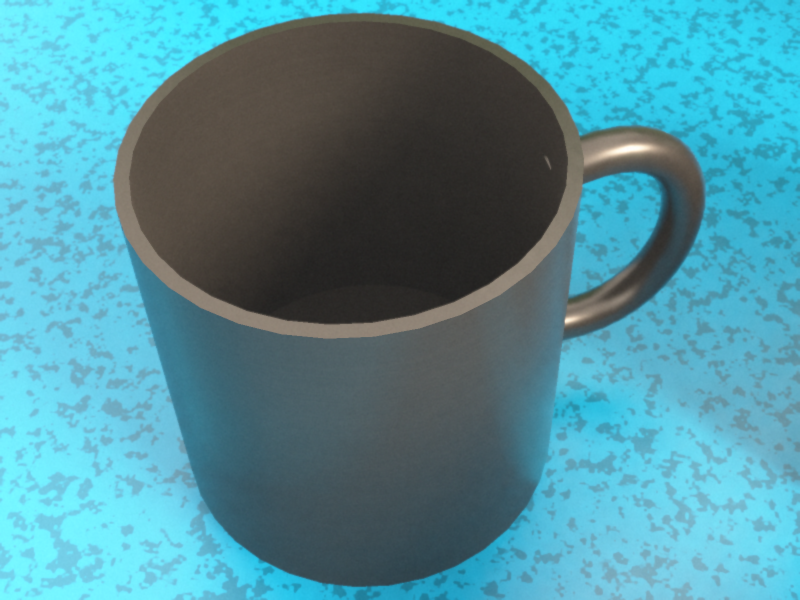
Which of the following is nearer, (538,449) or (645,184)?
(538,449)

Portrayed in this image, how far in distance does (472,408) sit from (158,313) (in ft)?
0.202

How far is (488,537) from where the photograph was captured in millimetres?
271

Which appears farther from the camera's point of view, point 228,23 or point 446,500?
point 228,23

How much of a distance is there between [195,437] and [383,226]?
8.0 centimetres

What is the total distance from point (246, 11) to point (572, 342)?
175 mm

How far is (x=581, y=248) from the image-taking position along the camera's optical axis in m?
0.334

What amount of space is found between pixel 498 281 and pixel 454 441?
0.040 metres

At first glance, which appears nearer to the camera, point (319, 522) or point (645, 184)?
point (319, 522)

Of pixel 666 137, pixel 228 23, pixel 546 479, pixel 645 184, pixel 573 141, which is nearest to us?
pixel 573 141

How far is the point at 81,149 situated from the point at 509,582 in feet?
0.623

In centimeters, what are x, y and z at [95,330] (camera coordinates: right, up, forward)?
(-8.1, -0.8, 31.9)

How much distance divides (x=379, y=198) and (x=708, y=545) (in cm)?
11.3

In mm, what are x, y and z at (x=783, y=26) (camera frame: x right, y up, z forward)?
(127, 91, 396)

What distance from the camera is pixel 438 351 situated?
20.8cm

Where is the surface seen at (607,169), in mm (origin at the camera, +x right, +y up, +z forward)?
(43, 27, 247)

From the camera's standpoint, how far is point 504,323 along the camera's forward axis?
0.213 metres

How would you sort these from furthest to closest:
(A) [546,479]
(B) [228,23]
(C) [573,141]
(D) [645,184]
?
1. (B) [228,23]
2. (D) [645,184]
3. (A) [546,479]
4. (C) [573,141]

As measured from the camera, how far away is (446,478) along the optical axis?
0.241 metres

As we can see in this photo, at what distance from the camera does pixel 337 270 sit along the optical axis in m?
0.315

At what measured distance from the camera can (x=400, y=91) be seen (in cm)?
26.9

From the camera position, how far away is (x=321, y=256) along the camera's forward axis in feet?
1.017

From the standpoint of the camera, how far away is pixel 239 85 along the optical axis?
258mm
